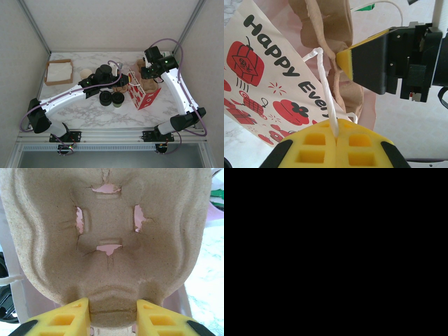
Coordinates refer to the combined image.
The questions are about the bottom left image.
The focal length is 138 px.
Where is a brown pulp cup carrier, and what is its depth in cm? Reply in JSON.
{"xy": [108, 231], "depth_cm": 10.3}
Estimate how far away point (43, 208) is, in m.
0.073
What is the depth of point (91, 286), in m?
0.087
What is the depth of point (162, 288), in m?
0.088
